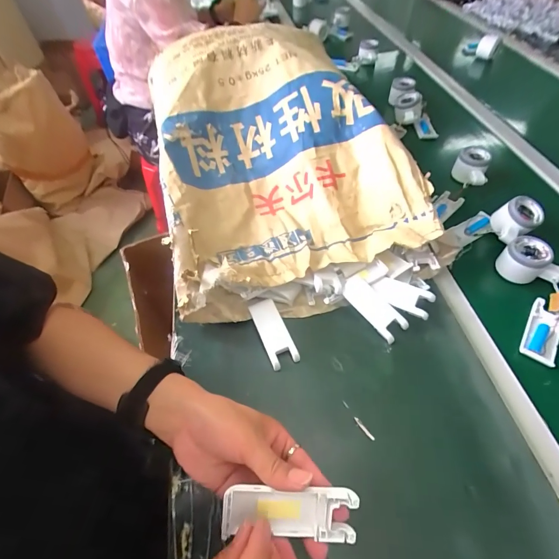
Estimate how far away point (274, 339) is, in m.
0.450
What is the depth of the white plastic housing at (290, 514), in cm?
25.2
